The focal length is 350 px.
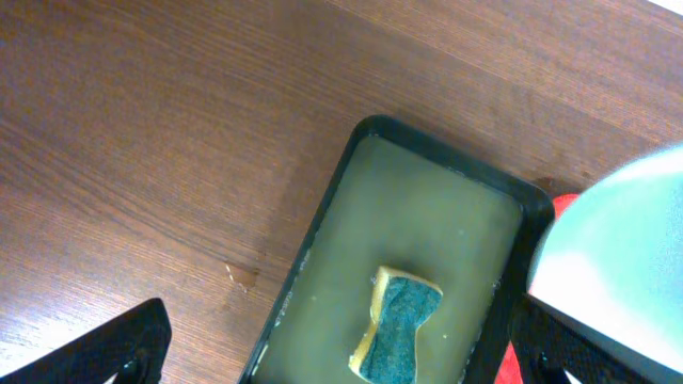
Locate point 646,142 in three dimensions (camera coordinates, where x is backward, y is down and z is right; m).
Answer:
(-0.353, -0.052, 0.313)

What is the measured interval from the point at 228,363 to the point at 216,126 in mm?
212

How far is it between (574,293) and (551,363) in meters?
0.130

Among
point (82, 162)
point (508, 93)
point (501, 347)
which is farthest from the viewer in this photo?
point (508, 93)

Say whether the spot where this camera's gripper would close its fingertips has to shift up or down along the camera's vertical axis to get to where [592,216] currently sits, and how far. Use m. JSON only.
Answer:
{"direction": "up", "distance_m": 0.022}

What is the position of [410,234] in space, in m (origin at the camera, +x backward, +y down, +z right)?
(-0.320, 0.038, 0.062)

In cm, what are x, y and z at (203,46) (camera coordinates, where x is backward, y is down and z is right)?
(-32.7, -13.9, -13.2)

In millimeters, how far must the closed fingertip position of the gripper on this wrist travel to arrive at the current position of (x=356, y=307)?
226

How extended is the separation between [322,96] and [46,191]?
261 mm

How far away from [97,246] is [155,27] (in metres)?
0.210

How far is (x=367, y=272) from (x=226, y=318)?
0.131 metres

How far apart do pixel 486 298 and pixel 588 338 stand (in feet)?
0.897

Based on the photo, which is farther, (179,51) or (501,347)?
(179,51)

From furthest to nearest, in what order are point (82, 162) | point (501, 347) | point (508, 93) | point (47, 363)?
point (508, 93)
point (82, 162)
point (501, 347)
point (47, 363)

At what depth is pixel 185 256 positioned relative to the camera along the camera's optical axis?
0.306m

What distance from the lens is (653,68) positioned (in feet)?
1.190

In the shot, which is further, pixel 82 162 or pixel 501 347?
pixel 82 162

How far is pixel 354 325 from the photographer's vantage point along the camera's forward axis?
1.012 ft

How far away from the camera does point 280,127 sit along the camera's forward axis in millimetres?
325

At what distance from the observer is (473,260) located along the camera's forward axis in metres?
0.322

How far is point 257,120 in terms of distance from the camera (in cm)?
32.4

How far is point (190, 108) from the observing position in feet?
1.050

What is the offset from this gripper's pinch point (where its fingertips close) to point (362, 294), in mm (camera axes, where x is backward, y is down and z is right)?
(-216, 58, 19)

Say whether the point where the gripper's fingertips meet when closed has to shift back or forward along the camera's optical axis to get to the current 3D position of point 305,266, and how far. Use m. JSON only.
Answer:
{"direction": "forward", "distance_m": 0.214}

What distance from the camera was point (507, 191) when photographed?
323 mm

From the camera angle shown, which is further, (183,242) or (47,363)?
(183,242)

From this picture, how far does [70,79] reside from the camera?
314mm
